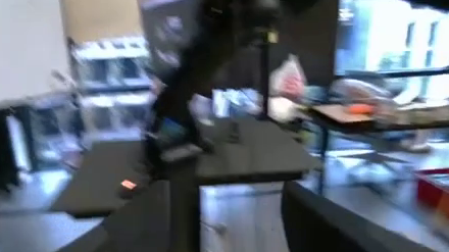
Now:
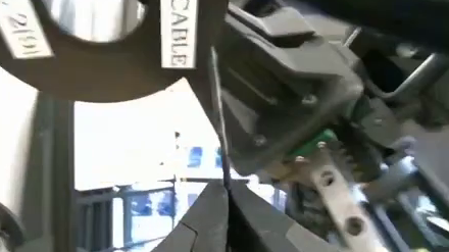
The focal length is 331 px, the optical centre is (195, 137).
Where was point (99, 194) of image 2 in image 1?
out of view
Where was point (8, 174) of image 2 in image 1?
out of view
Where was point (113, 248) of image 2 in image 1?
[17, 170]
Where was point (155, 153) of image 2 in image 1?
[48, 64]
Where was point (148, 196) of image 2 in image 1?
[48, 112]
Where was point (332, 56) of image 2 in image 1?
out of view
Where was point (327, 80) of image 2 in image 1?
out of view
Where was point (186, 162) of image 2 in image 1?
[85, 72]
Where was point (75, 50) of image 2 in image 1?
out of view
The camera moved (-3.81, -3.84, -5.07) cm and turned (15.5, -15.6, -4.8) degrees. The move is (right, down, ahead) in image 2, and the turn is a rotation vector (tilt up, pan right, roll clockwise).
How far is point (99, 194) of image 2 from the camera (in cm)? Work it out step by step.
Same point in image 1: out of view, so can't triangulate
Depth ≈ 275.0 cm
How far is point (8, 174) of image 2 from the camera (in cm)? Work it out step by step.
Same point in image 1: out of view, so can't triangulate
Depth ≈ 248.9 cm
